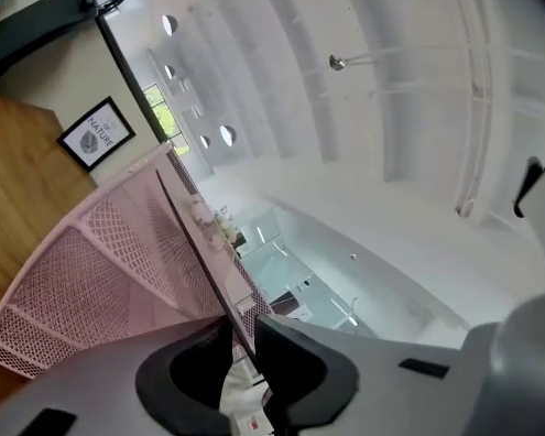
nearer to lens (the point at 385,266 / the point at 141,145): the point at 141,145
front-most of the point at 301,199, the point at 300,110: the point at 301,199
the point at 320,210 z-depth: 2.35 m
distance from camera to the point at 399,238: 1.61 m
